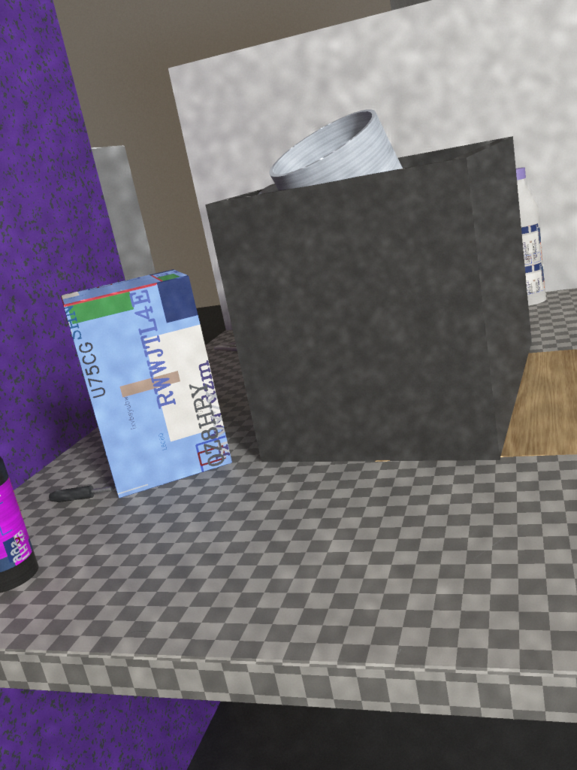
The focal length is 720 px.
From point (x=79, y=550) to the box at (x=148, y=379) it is 0.145 metres.
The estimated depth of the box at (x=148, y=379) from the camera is 0.590 metres.
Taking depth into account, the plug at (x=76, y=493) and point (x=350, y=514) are 0.250 metres apart.
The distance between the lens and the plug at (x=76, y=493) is 0.613 metres.
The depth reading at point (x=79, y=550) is 0.530 metres.
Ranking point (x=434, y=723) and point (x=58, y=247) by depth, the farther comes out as point (x=434, y=723).
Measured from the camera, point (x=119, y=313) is 0.570 metres away.
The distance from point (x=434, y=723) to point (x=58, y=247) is 0.997 metres.
